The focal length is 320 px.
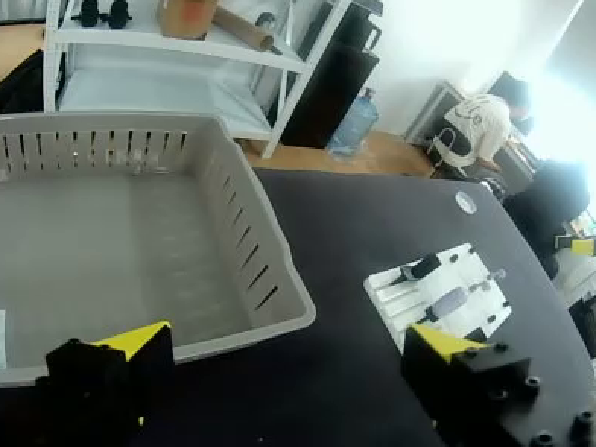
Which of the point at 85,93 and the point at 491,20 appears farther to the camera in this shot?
the point at 491,20

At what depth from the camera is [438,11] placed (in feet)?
5.749

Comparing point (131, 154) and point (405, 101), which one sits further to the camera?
point (405, 101)

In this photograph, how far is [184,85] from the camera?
1.575 m

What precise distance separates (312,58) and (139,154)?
122.4 centimetres

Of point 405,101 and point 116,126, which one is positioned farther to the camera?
point 405,101

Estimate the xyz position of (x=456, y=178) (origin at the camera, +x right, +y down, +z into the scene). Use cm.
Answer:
(96.4, -26.3, 175.8)

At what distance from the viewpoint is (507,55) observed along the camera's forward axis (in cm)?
222.1

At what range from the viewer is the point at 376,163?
2180mm

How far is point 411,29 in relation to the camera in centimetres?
183.9

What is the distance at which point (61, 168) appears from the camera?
265 mm

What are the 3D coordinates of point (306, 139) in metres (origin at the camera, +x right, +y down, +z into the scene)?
(0.052, -0.507, 1.884)

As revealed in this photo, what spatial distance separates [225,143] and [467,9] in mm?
2519

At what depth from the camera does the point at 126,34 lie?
2.932ft

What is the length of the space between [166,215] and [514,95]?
2002 millimetres

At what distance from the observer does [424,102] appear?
2.454 metres

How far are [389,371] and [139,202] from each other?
313mm

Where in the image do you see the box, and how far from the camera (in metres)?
[76,234], 0.244 metres
